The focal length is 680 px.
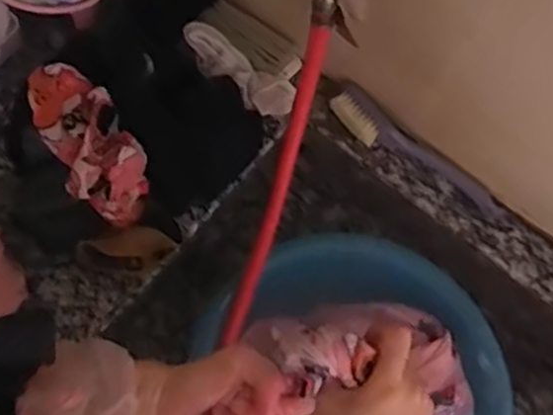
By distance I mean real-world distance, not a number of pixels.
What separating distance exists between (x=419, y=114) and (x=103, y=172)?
0.346m

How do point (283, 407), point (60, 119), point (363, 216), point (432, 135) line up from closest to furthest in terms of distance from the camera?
point (283, 407), point (60, 119), point (432, 135), point (363, 216)

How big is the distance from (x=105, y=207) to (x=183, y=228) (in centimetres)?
9.6

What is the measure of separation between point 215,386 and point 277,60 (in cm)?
43.0

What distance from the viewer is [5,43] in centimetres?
77.3

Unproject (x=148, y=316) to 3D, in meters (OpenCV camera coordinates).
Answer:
(-0.170, 0.142, 0.884)

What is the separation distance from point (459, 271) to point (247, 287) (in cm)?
35.6

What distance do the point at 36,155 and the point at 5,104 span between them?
11.7 cm

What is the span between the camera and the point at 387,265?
826mm

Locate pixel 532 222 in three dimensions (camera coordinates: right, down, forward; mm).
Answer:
(278, 15, 764)

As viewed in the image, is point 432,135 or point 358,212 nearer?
point 432,135

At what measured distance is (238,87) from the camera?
2.493 feet

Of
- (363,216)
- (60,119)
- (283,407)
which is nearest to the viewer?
(283,407)

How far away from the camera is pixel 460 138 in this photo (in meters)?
0.738

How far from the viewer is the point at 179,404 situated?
1.619ft

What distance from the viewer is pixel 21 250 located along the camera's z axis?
2.388ft

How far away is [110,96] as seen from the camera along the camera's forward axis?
672mm

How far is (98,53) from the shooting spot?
718 mm

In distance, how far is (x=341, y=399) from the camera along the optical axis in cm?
51.2

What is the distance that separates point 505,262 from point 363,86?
24.9 centimetres

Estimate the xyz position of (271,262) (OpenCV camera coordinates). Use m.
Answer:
(-0.008, 0.062, 0.787)

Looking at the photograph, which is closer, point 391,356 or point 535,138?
point 391,356

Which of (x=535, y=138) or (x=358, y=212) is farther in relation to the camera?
(x=358, y=212)
